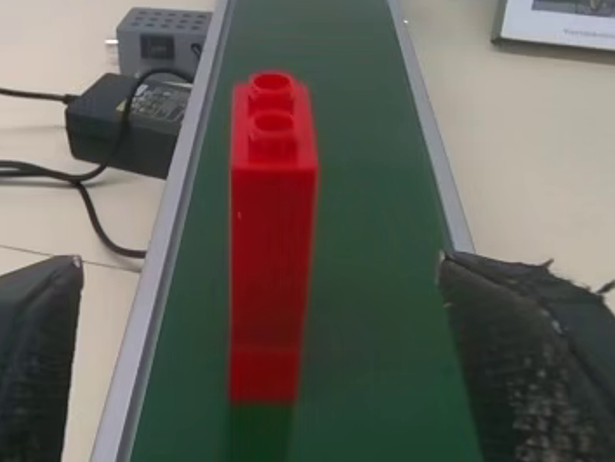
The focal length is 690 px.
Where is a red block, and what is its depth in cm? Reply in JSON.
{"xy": [271, 238], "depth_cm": 13.2}
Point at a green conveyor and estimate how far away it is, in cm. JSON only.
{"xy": [320, 370], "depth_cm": 16.8}
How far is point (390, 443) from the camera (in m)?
0.151
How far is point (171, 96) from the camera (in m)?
0.368
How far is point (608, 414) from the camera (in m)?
0.062
